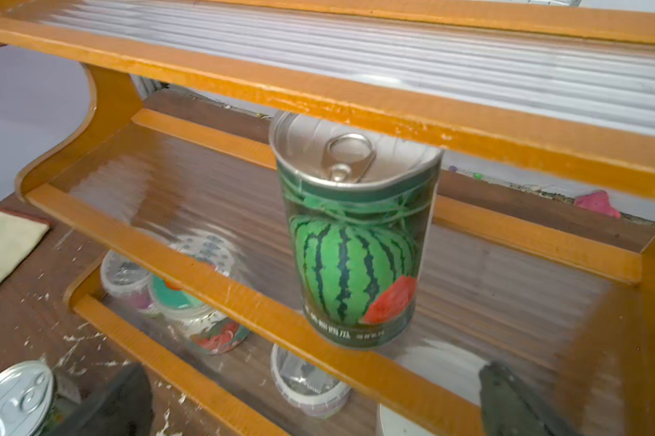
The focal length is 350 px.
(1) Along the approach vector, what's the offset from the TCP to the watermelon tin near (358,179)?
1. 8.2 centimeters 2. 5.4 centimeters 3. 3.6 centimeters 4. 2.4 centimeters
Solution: 2. 5.4 centimeters
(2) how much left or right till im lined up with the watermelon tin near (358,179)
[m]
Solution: right 0.016 meters
